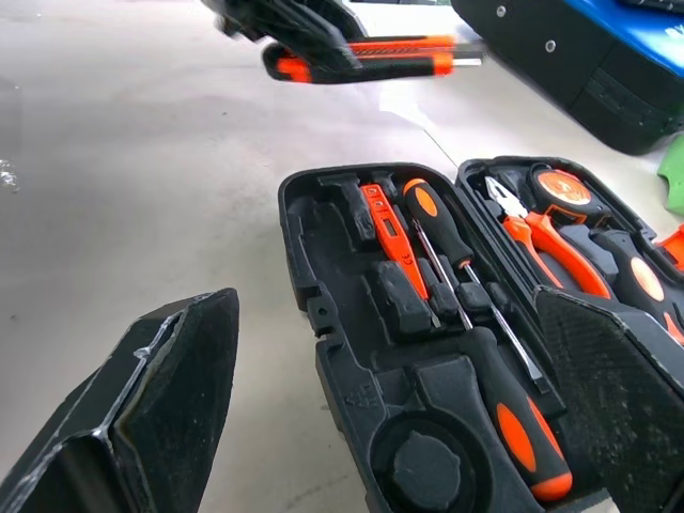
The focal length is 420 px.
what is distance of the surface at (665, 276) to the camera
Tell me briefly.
Close to 305 mm.
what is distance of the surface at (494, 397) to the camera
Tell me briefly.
Close to 223 mm.
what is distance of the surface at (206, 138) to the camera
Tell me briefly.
Close to 348 mm.
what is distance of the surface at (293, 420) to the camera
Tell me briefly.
Close to 215 mm.
